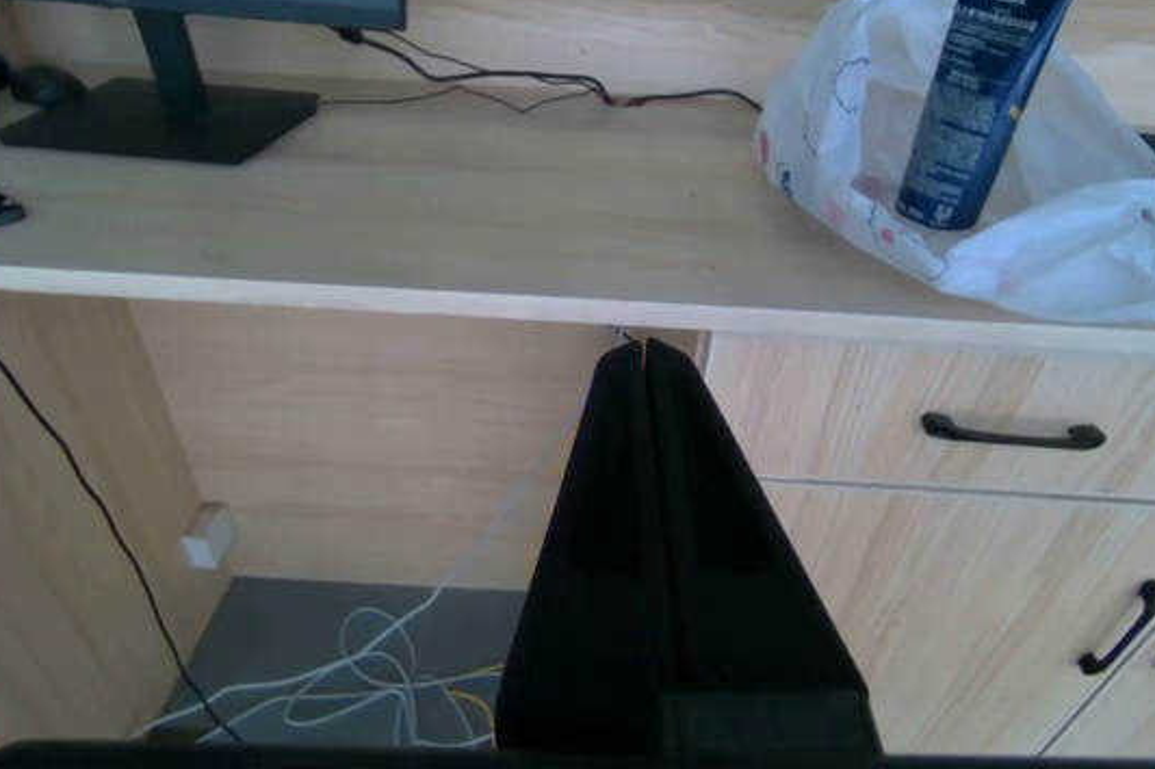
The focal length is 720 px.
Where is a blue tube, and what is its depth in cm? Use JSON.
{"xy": [1006, 22], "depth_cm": 44.6}
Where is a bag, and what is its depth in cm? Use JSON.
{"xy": [1086, 250], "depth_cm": 43.2}
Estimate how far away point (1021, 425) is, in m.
0.517
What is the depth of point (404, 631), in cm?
129.1
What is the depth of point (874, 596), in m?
0.630
